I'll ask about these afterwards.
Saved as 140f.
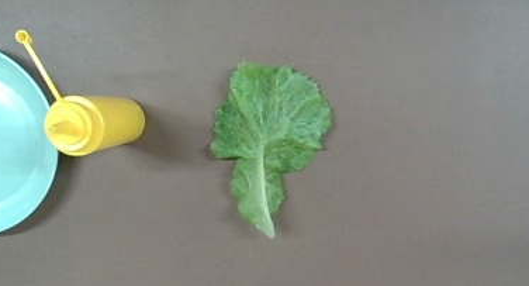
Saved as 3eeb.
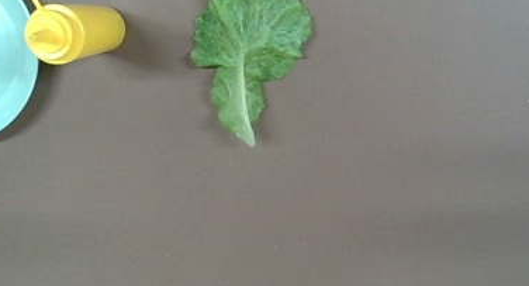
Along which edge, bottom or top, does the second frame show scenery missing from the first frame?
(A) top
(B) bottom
(B)
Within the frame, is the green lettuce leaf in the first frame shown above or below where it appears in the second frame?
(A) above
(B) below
(B)
